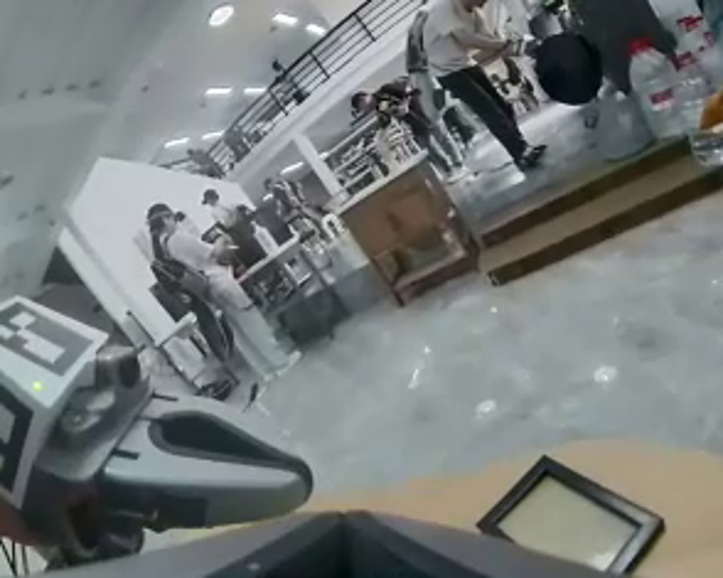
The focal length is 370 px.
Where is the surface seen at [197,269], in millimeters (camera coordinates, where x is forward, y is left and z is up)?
(2410, 1120, 149)

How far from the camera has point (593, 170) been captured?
1920 millimetres

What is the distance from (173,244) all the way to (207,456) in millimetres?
2540

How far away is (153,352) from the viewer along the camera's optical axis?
3.86 meters

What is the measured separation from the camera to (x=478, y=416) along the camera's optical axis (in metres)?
1.19

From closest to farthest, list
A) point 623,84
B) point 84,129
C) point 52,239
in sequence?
point 623,84, point 84,129, point 52,239

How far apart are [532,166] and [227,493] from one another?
3.02 meters

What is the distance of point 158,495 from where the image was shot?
134 millimetres

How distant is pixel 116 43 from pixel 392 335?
3042mm

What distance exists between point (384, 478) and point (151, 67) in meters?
3.32

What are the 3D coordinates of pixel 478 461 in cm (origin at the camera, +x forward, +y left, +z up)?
(101.8, -35.7, -51.2)

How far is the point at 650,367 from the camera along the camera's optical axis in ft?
2.96

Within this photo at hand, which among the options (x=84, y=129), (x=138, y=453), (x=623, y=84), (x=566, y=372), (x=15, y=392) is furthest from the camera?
(x=84, y=129)

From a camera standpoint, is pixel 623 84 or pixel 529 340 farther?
pixel 623 84

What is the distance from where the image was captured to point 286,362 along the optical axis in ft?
9.27

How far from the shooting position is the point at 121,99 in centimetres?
262.6

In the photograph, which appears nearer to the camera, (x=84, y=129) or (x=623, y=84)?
(x=623, y=84)

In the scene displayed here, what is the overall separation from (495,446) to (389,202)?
1.56m

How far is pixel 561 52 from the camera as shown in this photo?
212.1 centimetres

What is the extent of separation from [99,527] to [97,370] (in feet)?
0.27

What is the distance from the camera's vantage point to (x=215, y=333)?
2488 millimetres

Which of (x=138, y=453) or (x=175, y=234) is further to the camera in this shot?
(x=175, y=234)

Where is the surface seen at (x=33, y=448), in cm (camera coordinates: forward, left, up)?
(11.3, 13.7, -6.4)
